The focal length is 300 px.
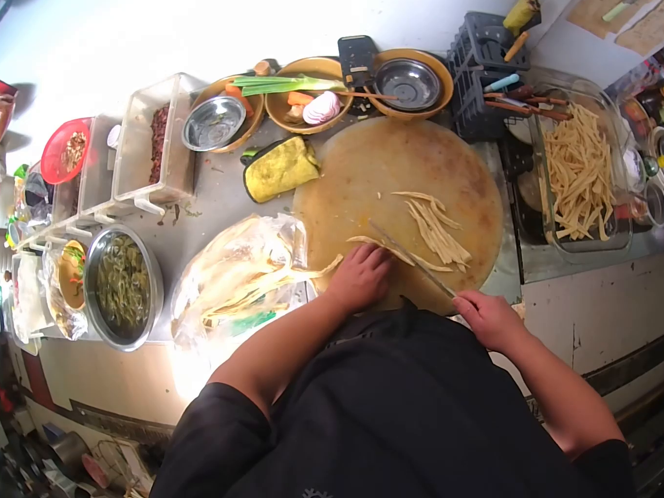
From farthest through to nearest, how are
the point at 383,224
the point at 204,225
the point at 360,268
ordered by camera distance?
1. the point at 204,225
2. the point at 383,224
3. the point at 360,268

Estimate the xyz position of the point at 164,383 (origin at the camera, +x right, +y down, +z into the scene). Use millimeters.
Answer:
(-953, 716, 1340)

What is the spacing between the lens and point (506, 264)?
0.566 m

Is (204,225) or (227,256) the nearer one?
(227,256)

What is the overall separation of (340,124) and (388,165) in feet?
0.480

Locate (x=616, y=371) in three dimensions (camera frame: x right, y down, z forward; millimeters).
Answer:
(1845, 814, 1163)

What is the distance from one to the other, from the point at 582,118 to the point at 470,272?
437 mm

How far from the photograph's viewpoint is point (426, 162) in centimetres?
57.2

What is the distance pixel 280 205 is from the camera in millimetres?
621

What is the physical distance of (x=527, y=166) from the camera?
461 millimetres

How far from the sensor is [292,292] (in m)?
0.603

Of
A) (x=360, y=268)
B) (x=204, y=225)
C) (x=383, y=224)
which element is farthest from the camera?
(x=204, y=225)

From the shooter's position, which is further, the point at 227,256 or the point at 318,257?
the point at 318,257

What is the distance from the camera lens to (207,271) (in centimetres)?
55.2

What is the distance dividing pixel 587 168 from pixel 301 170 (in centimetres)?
55.3

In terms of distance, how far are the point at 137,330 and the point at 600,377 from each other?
223.9cm

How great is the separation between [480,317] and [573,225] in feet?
0.933

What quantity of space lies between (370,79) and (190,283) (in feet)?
1.807

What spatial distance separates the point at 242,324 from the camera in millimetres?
555

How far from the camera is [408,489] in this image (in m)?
0.161

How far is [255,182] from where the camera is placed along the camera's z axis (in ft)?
1.950

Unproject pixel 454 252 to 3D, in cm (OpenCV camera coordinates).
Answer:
(23.8, 0.6, 55.1)
